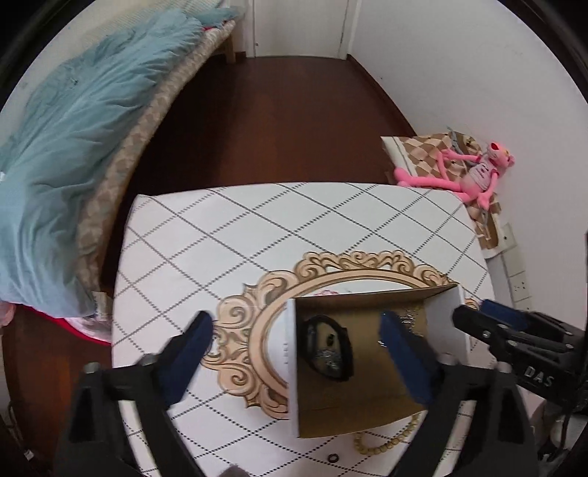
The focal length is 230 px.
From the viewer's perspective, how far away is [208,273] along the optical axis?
0.827 ft

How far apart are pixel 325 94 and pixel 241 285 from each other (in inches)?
57.22

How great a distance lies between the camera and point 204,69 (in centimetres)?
138.1

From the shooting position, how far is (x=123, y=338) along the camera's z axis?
0.207m

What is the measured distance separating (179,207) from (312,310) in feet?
0.742

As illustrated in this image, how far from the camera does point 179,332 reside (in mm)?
221

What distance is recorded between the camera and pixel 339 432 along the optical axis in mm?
135

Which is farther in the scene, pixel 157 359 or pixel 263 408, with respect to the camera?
pixel 263 408

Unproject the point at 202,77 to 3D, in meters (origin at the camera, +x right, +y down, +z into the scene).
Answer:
(-0.746, -1.367, 1.297)

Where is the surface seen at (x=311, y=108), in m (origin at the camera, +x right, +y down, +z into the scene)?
(0.089, -0.820, 1.128)

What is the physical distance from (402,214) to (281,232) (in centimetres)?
18.0

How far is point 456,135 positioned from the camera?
0.637 m

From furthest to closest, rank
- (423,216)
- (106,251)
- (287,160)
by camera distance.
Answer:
(287,160) → (106,251) → (423,216)

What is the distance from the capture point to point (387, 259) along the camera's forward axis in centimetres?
27.3

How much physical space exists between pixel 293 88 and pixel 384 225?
140.1 cm

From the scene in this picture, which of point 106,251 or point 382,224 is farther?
point 106,251

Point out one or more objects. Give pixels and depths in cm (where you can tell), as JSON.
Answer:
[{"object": "white table", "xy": [257, 228], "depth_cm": 28.0}, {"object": "open cardboard box", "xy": [447, 323], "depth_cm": 19.9}, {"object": "small dark ring", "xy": [333, 458]}, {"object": "dark watch", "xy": [327, 349], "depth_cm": 22.4}, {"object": "beige bead bracelet", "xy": [383, 447]}, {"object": "blue quilt", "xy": [66, 139]}]

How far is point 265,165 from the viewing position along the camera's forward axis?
91.7 cm
